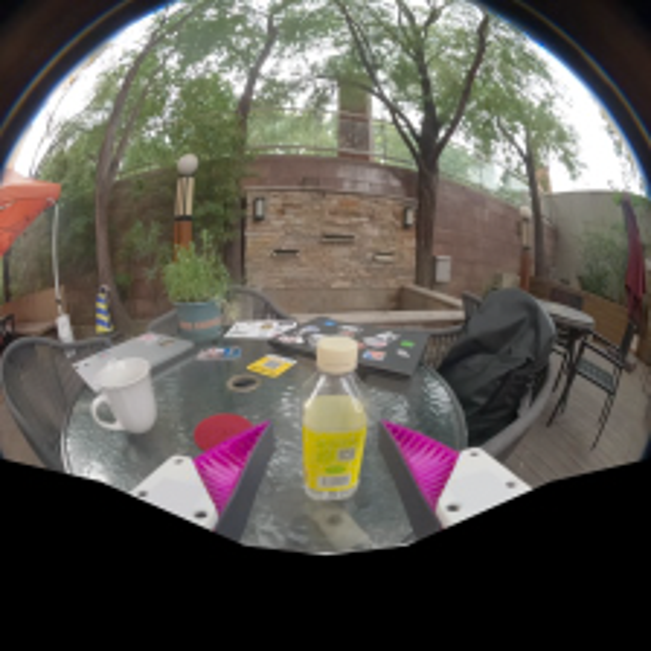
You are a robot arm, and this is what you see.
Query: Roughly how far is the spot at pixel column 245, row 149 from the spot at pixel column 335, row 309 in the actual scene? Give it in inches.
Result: 99.3 inches.
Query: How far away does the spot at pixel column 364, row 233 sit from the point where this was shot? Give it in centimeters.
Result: 341.5 centimeters.
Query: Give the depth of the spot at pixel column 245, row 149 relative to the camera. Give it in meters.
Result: 2.442 meters.
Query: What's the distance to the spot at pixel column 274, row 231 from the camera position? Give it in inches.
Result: 125.3 inches.
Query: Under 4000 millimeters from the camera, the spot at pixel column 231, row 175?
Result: Yes.
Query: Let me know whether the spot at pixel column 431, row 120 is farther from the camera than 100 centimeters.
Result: Yes.
